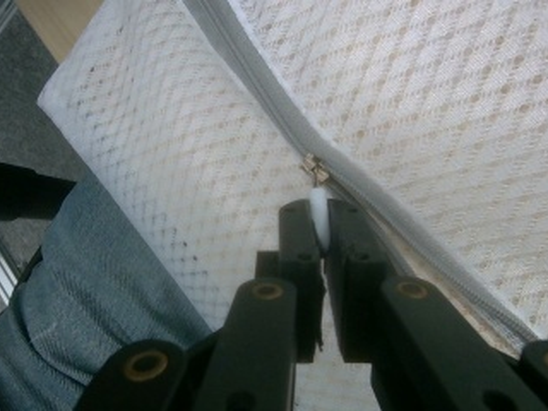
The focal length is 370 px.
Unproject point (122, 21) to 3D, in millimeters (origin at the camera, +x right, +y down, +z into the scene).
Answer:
(-63, -77, 156)

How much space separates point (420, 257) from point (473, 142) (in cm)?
4.2

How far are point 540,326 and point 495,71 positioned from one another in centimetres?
8.6

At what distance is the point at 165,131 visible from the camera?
0.151 metres

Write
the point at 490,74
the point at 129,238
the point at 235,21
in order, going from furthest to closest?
1. the point at 129,238
2. the point at 235,21
3. the point at 490,74

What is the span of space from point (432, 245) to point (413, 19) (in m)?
0.076

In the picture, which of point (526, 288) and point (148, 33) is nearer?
point (526, 288)

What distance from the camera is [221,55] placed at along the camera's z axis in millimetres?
146

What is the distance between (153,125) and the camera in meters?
0.153

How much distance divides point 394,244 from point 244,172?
0.205ft

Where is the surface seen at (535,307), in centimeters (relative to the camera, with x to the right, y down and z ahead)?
(8.7, 3.4, 12.1)

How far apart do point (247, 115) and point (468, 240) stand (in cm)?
9.2

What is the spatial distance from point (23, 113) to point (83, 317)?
89.7 cm

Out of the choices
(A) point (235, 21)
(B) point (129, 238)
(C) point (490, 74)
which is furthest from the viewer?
(B) point (129, 238)

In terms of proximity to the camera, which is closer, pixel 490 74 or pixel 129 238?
pixel 490 74

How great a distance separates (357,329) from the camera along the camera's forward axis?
0.076m

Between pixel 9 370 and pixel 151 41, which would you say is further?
pixel 9 370

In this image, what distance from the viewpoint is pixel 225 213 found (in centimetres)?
14.9

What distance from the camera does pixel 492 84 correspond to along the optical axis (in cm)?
11.9

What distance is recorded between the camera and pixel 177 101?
149 mm

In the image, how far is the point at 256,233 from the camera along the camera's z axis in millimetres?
147

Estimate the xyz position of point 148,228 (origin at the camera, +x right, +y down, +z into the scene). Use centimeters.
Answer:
(-5.4, 1.0, 16.1)

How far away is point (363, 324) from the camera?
76 mm
